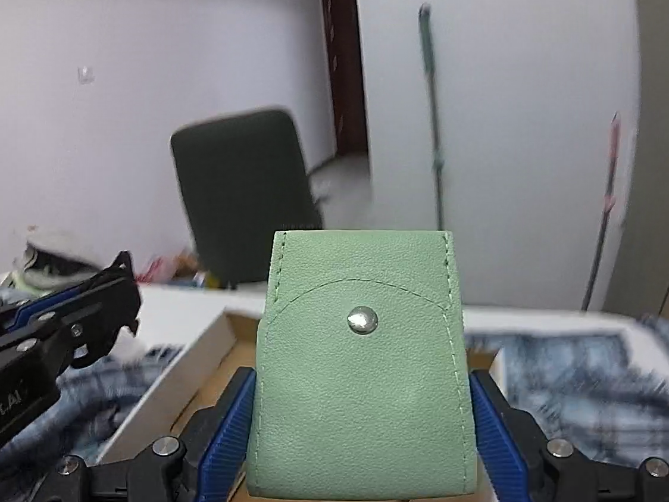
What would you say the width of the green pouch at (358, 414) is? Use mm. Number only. 66
